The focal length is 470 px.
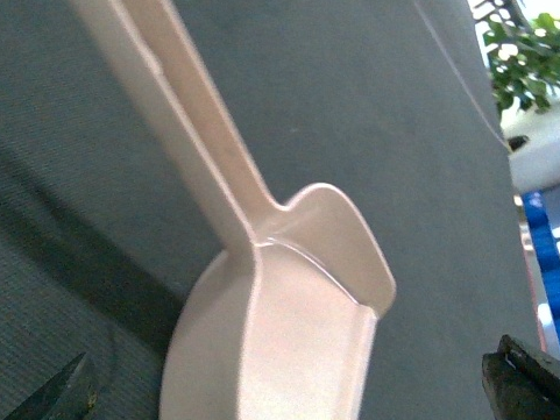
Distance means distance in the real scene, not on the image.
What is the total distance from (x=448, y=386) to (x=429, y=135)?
0.427 meters

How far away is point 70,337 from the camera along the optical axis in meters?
0.178

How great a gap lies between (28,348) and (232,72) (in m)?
0.261

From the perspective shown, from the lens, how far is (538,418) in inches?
3.33

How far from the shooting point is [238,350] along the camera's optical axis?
0.160 m

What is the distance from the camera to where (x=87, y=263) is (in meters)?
0.198

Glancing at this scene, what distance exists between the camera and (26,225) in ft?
0.605

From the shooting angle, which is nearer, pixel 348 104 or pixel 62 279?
pixel 62 279

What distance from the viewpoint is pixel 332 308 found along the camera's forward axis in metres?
0.320

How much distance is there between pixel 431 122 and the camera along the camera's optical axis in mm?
787

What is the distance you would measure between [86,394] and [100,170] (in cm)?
15.5

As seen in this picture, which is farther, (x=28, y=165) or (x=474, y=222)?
(x=474, y=222)

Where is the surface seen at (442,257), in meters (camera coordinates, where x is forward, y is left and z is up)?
(0.569, -0.195, -0.058)

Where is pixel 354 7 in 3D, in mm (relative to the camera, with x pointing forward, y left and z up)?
(712, -108, 296)

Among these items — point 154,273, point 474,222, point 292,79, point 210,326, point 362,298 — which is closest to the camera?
point 210,326

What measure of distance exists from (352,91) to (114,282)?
1.388 feet

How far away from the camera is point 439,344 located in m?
0.455

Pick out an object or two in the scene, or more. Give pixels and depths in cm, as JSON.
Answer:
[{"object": "handle", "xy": [171, 95], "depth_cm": 15.6}]
